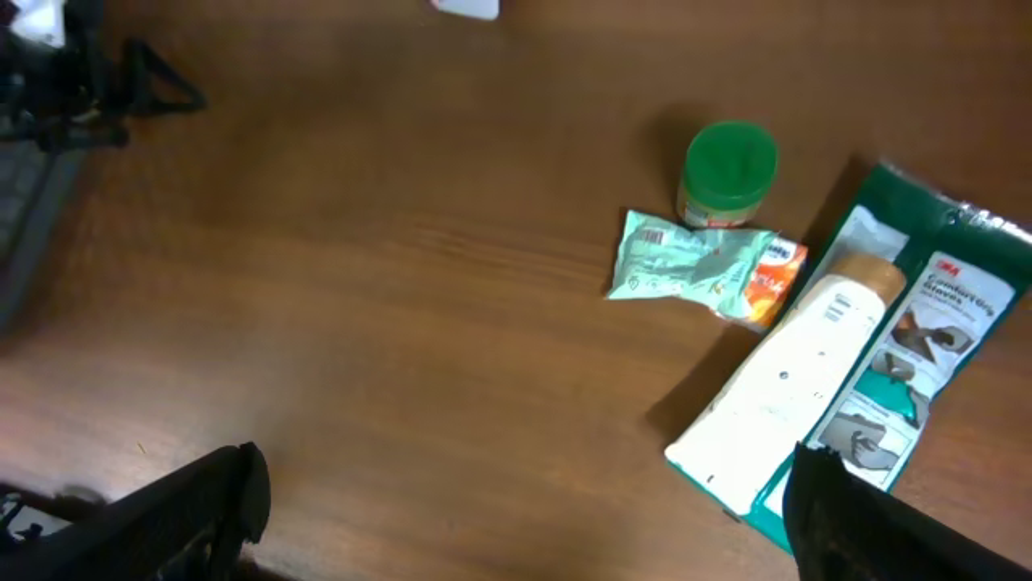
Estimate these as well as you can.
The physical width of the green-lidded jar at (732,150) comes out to 6 cm.
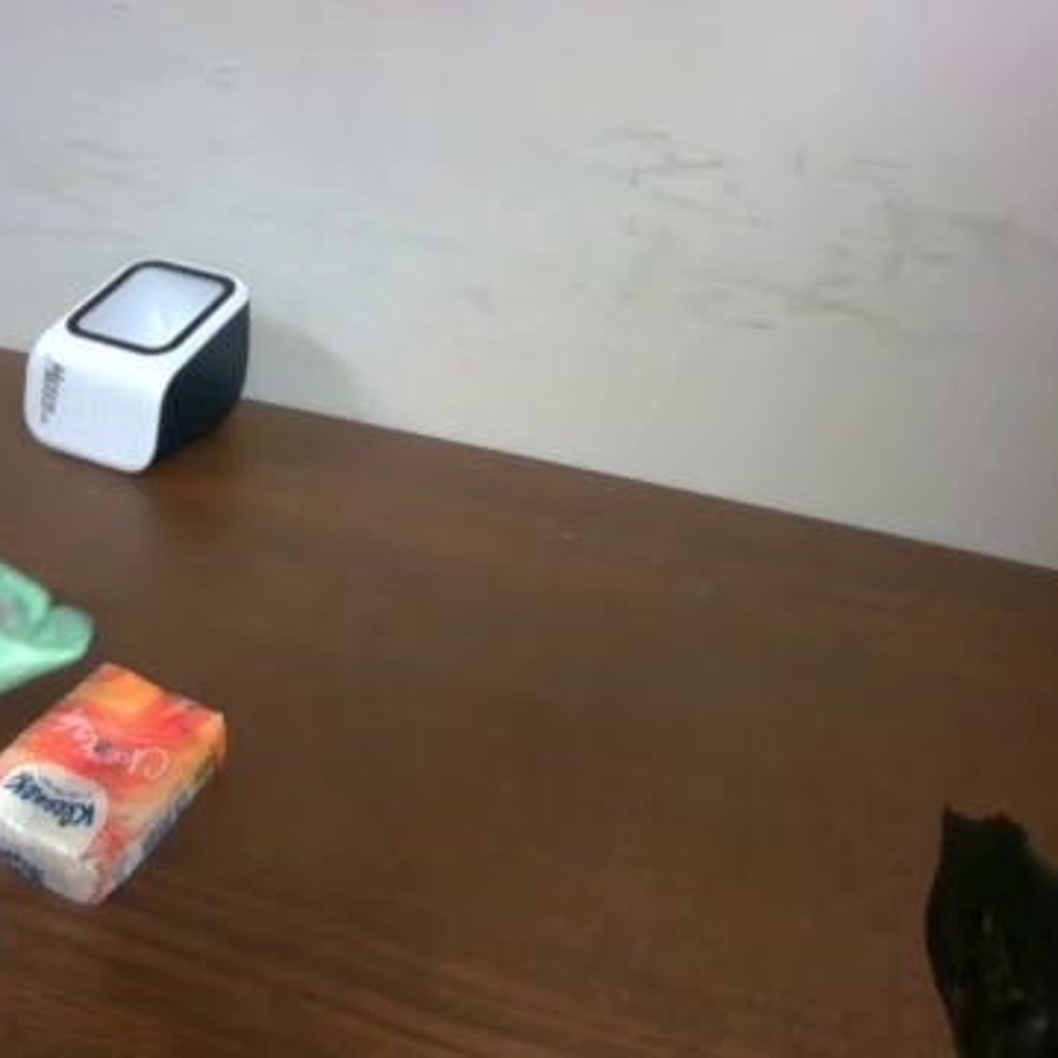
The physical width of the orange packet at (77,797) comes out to 7 cm.
